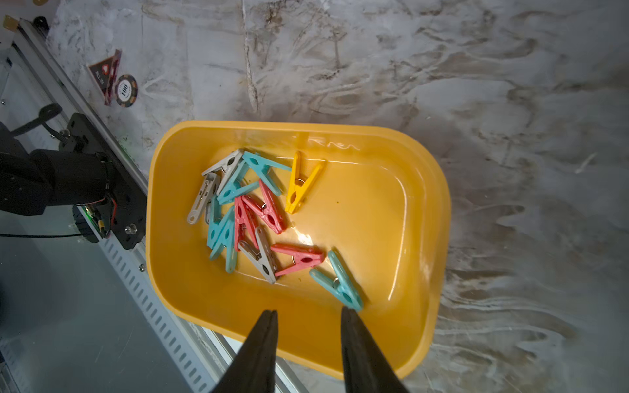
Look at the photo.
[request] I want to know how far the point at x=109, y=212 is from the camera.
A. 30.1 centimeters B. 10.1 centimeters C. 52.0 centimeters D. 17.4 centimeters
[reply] A. 30.1 centimeters
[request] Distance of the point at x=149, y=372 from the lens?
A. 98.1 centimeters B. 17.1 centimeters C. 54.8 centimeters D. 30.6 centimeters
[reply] D. 30.6 centimeters
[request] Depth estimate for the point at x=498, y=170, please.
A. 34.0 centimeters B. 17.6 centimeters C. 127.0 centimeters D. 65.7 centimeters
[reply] B. 17.6 centimeters
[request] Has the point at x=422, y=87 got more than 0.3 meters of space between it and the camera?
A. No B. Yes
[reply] A. No
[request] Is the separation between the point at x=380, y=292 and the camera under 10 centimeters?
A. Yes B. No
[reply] B. No
